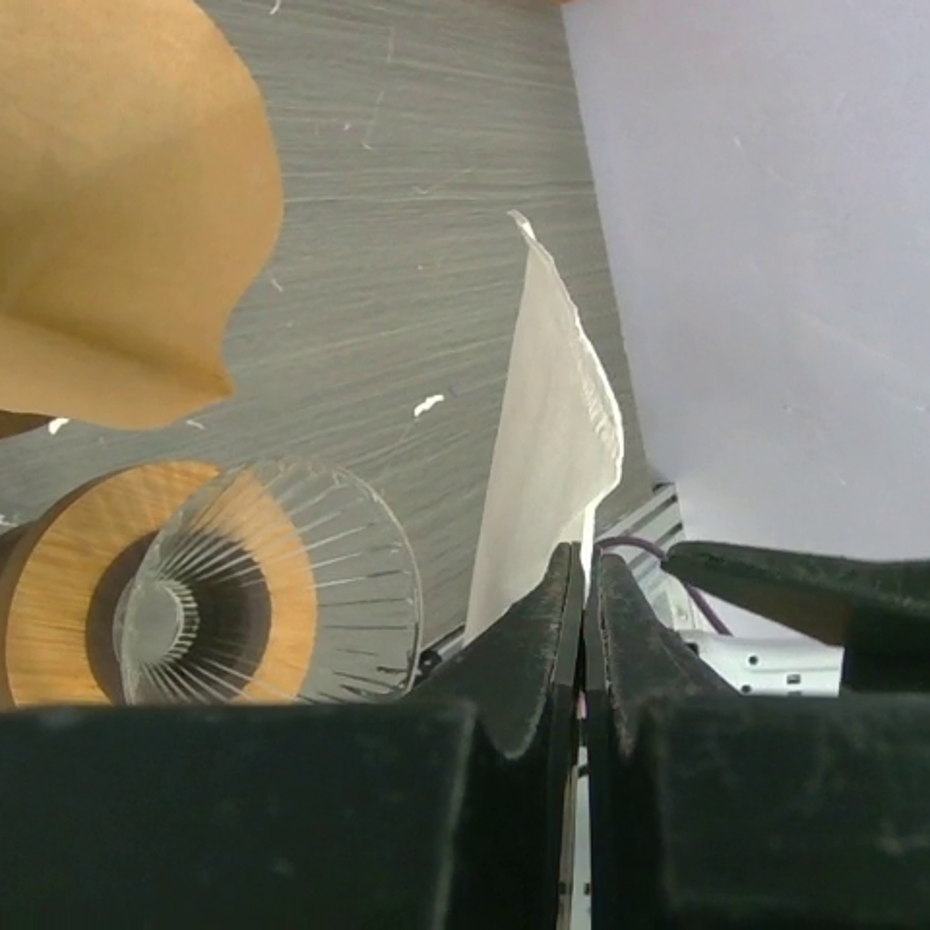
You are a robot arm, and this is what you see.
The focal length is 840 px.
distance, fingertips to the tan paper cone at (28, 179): 17.8 centimetres.
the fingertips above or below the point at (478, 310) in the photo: Below.
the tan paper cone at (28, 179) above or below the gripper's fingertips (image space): Above.
